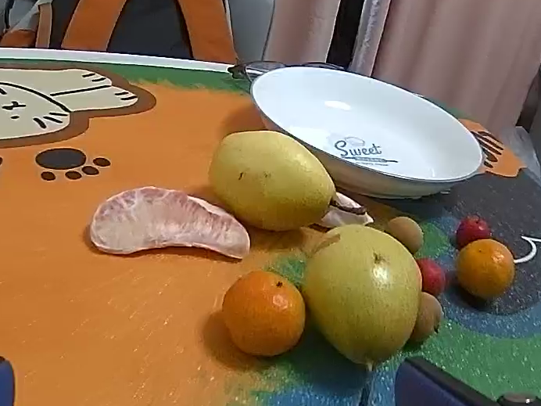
To hold on to the white plate at (379, 137) for as long as possible while panning, which way should the camera go, left or right? Answer: right
Moving the backpack at (115, 2) which way, right or left, would make it less off-centre in the picture? Answer: right
If the image is covered over from the top downward, is the yellow fruit at (266, 179) hidden before the small orange at (262, 307)? Answer: yes
